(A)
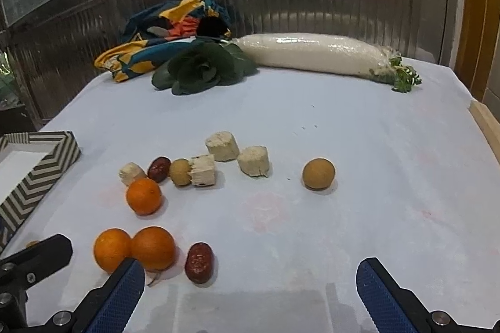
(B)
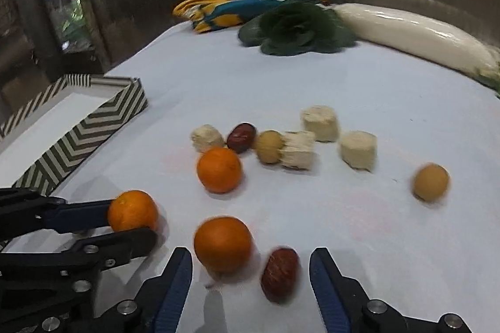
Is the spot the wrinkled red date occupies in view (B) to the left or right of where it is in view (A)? right
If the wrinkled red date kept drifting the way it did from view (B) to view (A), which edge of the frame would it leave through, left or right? left
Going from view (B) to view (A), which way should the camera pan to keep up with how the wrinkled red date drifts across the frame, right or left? left
